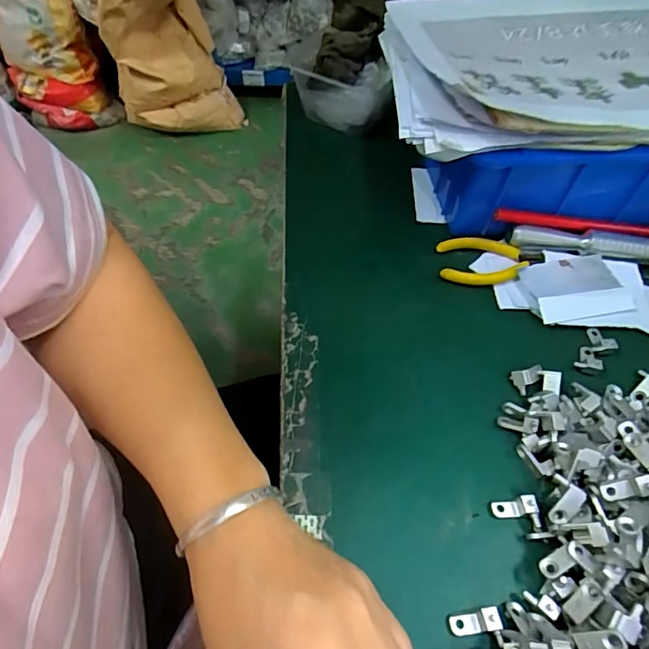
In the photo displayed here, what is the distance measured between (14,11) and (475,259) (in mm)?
2099

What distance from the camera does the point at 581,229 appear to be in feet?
1.296

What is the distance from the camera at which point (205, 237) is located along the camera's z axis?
147.6 centimetres

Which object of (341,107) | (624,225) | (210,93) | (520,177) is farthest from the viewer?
(210,93)

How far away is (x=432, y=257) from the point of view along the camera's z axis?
1.294 ft

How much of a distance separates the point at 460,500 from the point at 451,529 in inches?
0.68

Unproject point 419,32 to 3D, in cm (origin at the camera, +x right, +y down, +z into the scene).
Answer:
(7.7, -24.2, 39.4)

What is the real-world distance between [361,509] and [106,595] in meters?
0.143

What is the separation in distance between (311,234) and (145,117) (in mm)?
1659

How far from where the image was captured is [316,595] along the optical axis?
19.1cm

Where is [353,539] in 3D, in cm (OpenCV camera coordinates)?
(1.6, 12.0, 26.7)

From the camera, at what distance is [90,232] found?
0.241 meters

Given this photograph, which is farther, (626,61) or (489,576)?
(626,61)

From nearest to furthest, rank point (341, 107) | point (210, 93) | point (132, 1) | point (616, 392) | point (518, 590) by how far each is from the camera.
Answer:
point (518, 590), point (616, 392), point (341, 107), point (132, 1), point (210, 93)

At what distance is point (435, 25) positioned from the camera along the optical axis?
40.4 centimetres

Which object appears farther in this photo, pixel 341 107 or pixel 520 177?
pixel 341 107

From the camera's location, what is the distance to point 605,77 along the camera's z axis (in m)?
0.369

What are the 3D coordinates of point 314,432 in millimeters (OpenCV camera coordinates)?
(-7, 68, 301)

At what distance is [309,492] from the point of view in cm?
28.0

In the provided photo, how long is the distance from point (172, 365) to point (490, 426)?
0.203 metres

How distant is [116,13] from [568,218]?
5.789ft

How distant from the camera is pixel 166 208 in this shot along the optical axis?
1535 mm

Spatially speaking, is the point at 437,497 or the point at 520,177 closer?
the point at 437,497
